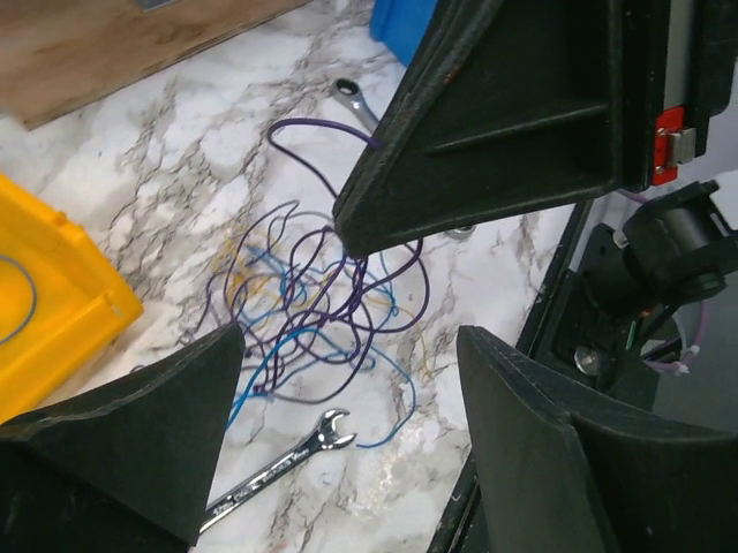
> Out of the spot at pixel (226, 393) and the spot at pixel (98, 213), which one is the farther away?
the spot at pixel (98, 213)
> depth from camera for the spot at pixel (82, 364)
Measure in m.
around 0.307 m
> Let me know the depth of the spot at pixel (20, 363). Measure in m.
around 0.256 m
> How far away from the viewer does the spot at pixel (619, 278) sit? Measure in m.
around 0.428 m
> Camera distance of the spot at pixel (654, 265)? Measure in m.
around 0.373 m
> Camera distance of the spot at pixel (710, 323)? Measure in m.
around 0.510 m
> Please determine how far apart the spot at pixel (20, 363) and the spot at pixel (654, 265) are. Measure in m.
around 0.457 m
